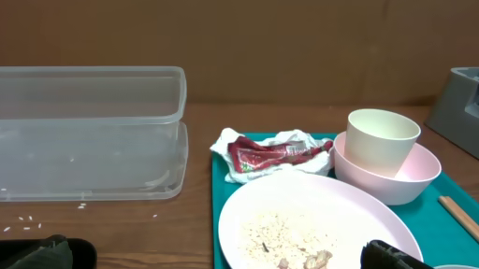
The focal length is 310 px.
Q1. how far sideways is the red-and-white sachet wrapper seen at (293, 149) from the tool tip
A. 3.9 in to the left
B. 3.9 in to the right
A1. B

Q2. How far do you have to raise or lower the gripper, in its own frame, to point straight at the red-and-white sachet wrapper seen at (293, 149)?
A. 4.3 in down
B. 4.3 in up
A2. A

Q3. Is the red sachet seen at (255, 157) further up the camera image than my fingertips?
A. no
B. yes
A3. B

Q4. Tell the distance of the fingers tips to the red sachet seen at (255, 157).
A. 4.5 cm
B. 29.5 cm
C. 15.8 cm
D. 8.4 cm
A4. B

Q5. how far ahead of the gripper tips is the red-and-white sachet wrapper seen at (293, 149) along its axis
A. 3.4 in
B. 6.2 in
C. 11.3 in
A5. C

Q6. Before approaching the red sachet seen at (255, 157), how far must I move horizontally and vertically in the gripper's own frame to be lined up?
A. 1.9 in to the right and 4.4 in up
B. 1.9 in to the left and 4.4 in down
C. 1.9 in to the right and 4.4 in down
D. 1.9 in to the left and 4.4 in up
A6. C

